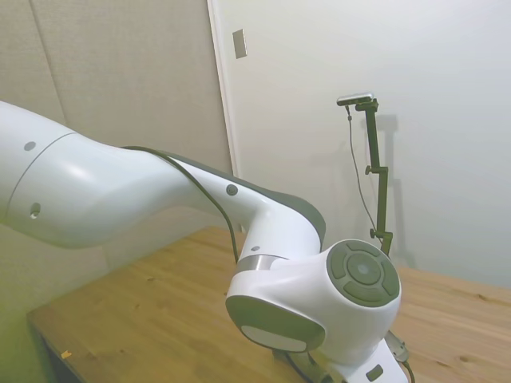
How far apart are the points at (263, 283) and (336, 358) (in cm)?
12.9
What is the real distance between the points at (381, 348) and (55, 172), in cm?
39.3
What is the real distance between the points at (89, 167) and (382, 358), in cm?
38.0
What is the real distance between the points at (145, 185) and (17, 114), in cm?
12.7
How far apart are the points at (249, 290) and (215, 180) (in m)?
0.133
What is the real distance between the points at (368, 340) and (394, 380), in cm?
10.2
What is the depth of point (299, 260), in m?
0.317
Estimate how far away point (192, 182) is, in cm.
36.1
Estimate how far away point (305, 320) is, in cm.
30.1
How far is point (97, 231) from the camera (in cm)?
29.2
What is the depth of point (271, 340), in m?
0.327
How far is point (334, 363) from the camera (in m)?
0.357
